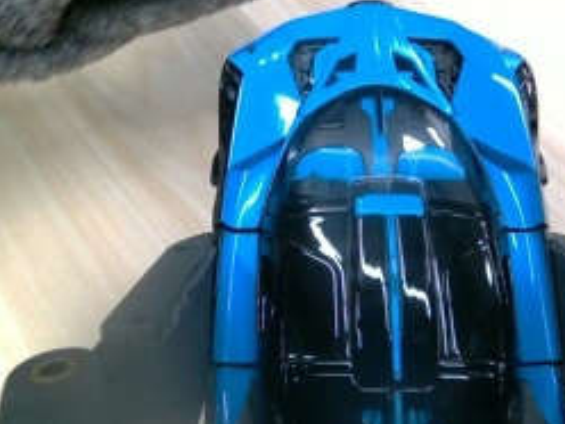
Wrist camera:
(1) farther from camera: point (35, 345) or point (165, 404)?
A. point (35, 345)
B. point (165, 404)
Solution: A.
(2) Estimate depth: point (256, 276).
A. 4.5 cm
B. 25.2 cm
C. 14.2 cm
D. 8.0 cm
Solution: D.
(3) Depth reading at the car @ (381, 247)?
A. 41.2 cm
B. 7.6 cm
C. 23.4 cm
D. 13.3 cm
Solution: B.
(4) What's the depth of point (3, 219) in this frame?
A. 39.2 cm
B. 13.3 cm
C. 19.0 cm
D. 27.3 cm
Solution: C.
(5) How far away from the viewer does point (358, 251) sit?
A. 13.2 cm
B. 22.8 cm
C. 39.4 cm
D. 7.6 cm
Solution: D.
(6) Point (165, 404) to the car @ (381, 247), how far?
A. 3.8 cm
B. 8.1 cm
Solution: A.
(7) How much distance lies between point (3, 219) and point (256, 276), point to point?
A. 49.4 cm
B. 14.7 cm
C. 8.0 cm
D. 26.9 cm
Solution: B.
(8) From point (338, 276), how far is point (206, 199)?
A. 2.6 cm
B. 5.4 cm
C. 11.5 cm
D. 24.2 cm
Solution: C.
